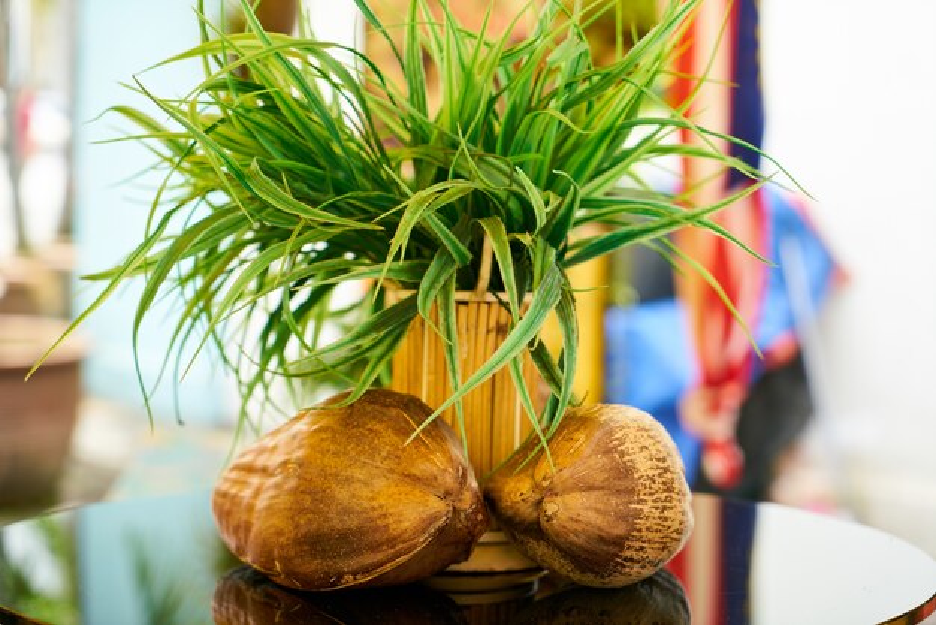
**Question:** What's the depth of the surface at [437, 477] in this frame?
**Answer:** Somewhere near 4.5ft.

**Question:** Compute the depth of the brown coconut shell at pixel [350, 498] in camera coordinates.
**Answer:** About 4.5ft.

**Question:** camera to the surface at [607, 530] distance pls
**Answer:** Depth: 4.5ft.

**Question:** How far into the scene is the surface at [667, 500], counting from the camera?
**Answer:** Its depth is about 4.6ft.

